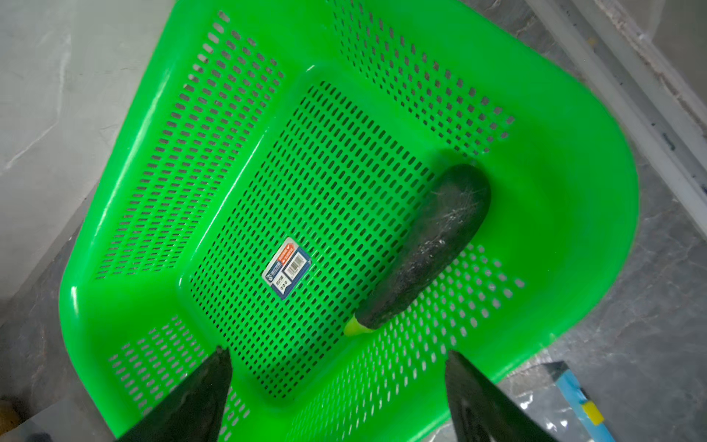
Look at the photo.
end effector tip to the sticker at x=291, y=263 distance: 15.9 cm
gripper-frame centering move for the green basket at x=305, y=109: left by 3.4 cm and up by 7.2 cm
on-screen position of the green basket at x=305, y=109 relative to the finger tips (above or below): above
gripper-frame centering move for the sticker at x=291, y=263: left by 5.1 cm and down by 5.6 cm
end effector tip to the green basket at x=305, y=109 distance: 20.1 cm
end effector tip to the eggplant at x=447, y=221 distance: 11.2 cm
